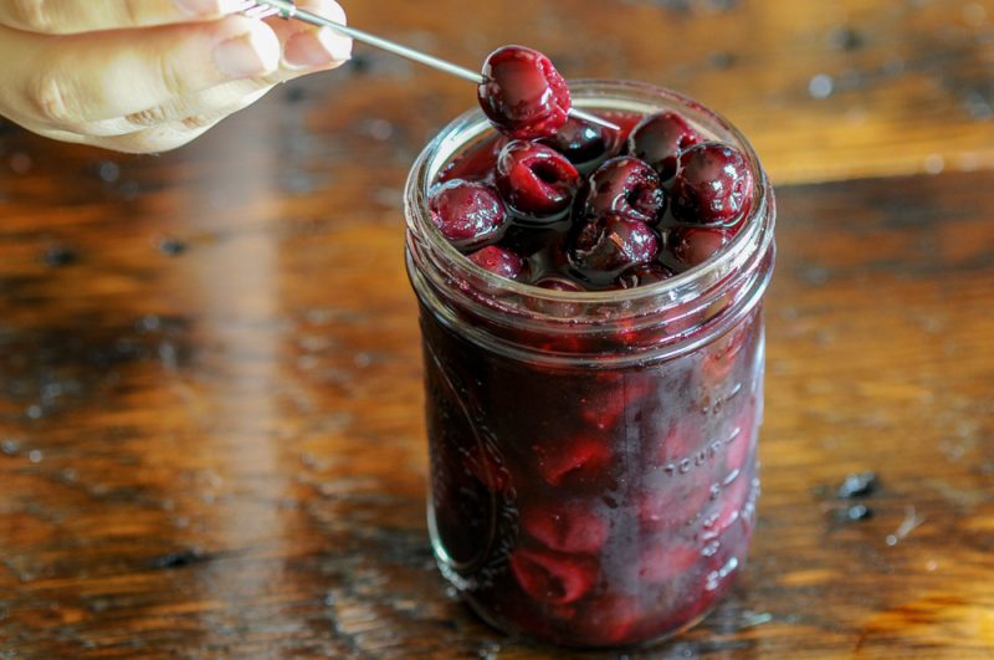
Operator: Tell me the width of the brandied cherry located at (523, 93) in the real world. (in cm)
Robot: 2.3 centimetres
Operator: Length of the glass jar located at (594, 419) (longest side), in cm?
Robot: 12.8 centimetres
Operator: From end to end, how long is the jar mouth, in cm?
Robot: 8.5 centimetres
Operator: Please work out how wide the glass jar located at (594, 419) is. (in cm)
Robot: 7.5 centimetres
